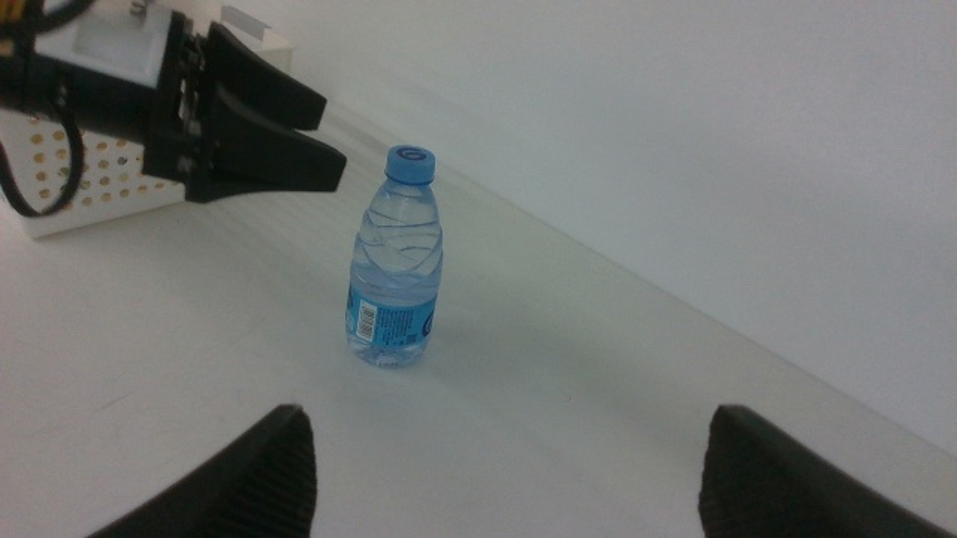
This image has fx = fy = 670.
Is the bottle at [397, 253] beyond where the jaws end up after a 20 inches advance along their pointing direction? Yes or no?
No.

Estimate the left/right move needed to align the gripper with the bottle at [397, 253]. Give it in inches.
Approximately 2.4 inches to the left.

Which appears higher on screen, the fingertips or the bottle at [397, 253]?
In the frame, the bottle at [397, 253] appears higher than the fingertips.

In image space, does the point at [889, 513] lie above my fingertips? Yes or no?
No.

